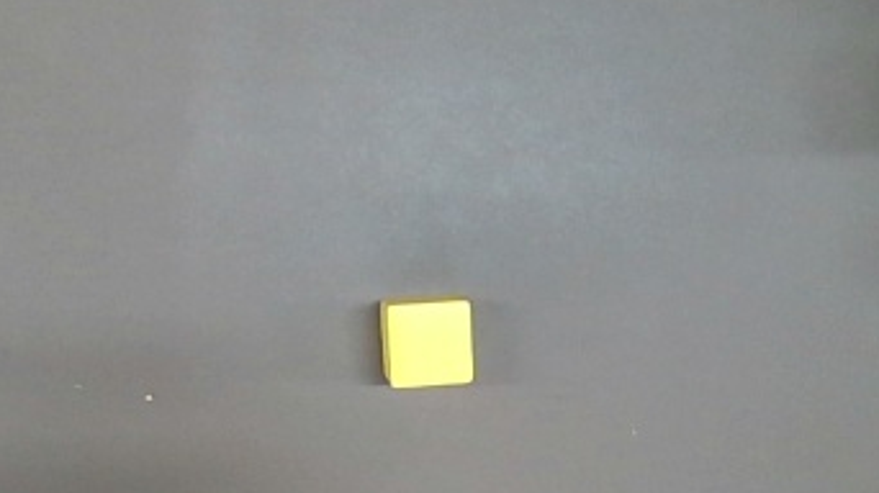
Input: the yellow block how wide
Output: 5.2 centimetres
